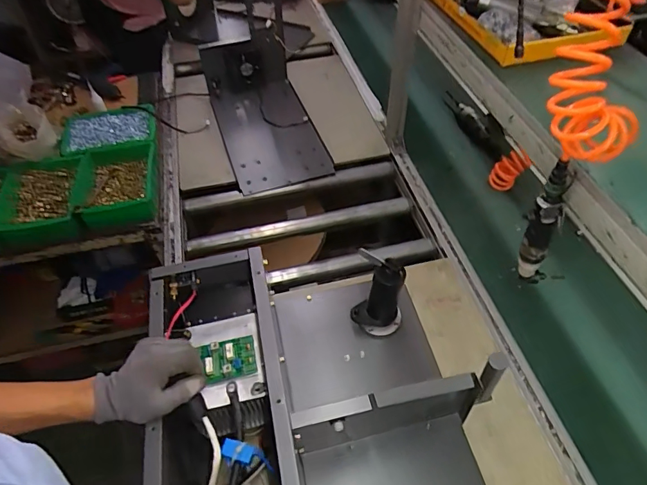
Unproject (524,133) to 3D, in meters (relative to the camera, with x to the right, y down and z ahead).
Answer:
(0.320, -0.174, 0.713)

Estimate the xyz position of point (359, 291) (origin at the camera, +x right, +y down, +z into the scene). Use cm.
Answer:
(6.6, 9.1, 82.3)

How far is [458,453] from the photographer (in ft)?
2.430

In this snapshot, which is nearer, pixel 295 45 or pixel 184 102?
pixel 184 102

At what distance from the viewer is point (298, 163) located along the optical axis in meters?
1.238

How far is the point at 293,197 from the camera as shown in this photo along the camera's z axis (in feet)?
3.998

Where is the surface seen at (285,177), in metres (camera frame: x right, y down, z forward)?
(-0.104, -0.178, 1.218)

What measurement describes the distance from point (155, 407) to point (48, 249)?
2.277 feet

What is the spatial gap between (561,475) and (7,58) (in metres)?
1.568

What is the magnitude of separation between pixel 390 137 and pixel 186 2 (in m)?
0.801

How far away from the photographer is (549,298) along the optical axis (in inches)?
32.38

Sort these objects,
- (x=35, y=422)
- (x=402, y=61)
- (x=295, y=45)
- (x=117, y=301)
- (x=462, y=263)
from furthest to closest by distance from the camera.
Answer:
(x=295, y=45)
(x=117, y=301)
(x=402, y=61)
(x=462, y=263)
(x=35, y=422)

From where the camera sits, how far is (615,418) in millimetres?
764

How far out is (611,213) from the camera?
0.583 metres

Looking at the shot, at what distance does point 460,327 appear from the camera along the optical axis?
3.066 ft

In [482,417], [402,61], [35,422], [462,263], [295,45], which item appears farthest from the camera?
[295,45]

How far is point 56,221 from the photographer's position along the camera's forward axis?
102.4 cm

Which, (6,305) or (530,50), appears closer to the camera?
(530,50)

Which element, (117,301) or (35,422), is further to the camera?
(117,301)

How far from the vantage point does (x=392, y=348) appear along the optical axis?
0.834 meters

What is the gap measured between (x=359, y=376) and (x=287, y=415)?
1.014 ft

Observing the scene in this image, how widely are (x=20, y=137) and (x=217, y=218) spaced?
0.537 meters

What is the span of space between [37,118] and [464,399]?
1.175m
